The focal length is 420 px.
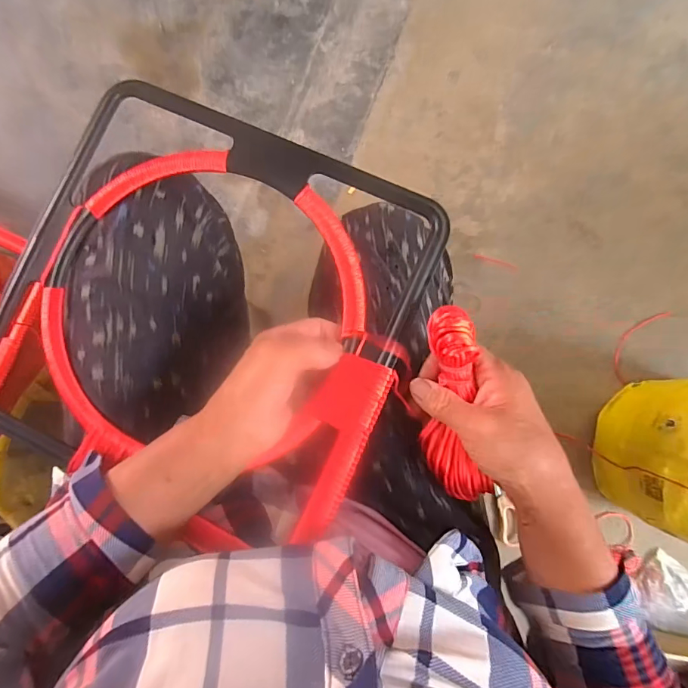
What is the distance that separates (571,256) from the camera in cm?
77.3

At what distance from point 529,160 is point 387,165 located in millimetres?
264

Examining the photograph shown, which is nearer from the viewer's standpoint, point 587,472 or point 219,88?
point 587,472

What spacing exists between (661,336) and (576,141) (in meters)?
0.377

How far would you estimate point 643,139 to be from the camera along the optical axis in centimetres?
78.9

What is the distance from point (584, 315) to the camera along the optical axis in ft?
2.467

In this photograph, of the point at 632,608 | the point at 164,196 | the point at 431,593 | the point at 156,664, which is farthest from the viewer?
the point at 164,196

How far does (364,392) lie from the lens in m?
0.336

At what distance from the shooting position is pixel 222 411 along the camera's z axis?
0.291m

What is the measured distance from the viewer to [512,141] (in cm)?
79.6

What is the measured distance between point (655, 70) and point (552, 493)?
874 mm

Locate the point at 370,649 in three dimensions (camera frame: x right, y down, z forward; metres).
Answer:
(0.012, 0.157, 0.223)

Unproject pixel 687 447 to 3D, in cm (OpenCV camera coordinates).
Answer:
(43.7, 13.2, 57.4)

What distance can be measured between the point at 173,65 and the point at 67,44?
0.832ft

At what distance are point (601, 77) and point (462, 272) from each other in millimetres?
441

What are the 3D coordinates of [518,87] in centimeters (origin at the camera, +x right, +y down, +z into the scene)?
(32.0, -48.1, 79.7)

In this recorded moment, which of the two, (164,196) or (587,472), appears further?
(587,472)

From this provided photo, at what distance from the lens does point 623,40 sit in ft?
2.577

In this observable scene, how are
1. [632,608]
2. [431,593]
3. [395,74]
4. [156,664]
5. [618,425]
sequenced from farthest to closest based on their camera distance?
[395,74]
[618,425]
[632,608]
[431,593]
[156,664]

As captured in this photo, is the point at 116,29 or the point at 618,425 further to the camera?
the point at 116,29

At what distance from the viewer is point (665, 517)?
1.915 ft

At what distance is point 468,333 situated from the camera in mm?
311

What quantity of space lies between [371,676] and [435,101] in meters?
0.867
